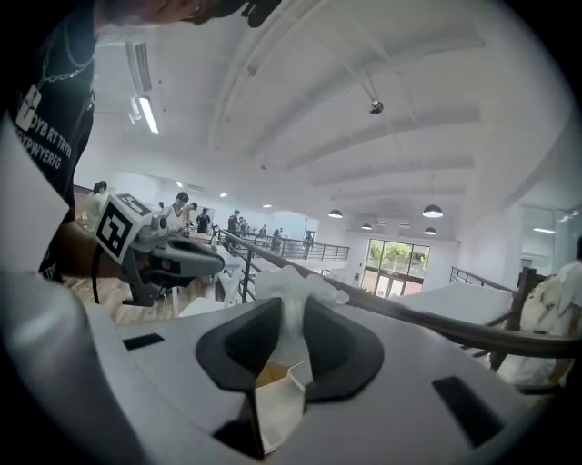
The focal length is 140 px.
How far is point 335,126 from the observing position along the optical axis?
2730 millimetres

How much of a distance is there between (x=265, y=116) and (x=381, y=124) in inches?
104.67

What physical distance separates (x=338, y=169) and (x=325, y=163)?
0.636m

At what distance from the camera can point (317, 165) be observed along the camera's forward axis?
4.660 m

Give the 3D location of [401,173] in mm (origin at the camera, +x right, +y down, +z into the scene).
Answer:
(3367, -1804, 3400)

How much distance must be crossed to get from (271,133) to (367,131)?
2.450m

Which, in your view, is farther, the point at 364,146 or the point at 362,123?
the point at 364,146

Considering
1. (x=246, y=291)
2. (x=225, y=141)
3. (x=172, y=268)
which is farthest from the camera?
(x=225, y=141)

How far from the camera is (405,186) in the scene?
4.134 m

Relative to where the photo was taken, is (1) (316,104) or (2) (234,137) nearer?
(1) (316,104)

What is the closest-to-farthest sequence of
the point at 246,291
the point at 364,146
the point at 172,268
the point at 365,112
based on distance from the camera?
the point at 172,268
the point at 246,291
the point at 365,112
the point at 364,146

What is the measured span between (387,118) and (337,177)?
122.19 inches

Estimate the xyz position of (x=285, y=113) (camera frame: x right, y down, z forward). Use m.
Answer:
(-0.165, -2.648, 2.509)

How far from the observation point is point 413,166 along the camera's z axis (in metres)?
3.085

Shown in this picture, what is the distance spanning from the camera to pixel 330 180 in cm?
535.7

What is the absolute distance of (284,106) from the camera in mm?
2314

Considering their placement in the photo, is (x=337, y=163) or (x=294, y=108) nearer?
(x=294, y=108)

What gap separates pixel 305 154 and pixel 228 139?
8.184 ft

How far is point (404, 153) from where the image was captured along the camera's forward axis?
2.796 m

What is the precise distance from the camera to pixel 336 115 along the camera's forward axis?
2.378 m

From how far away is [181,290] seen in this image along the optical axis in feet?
6.337

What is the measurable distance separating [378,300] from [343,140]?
3.923 meters

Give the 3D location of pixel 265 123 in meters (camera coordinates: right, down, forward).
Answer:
(-0.682, -2.701, 2.868)
